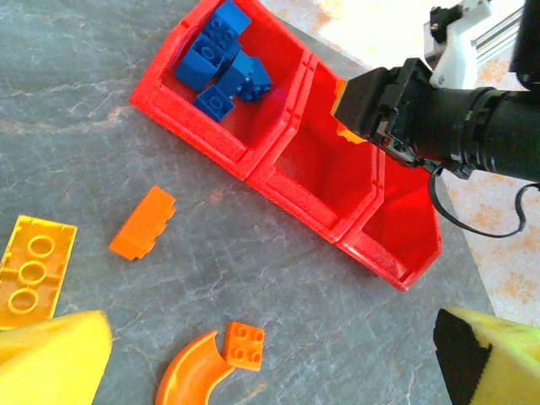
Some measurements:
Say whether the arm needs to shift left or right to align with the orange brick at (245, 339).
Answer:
Looks like left.
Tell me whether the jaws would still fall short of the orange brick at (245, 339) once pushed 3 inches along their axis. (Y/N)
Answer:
Y.
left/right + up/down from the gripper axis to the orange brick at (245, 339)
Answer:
You'd move 0.8 inches to the left and 5.6 inches down.
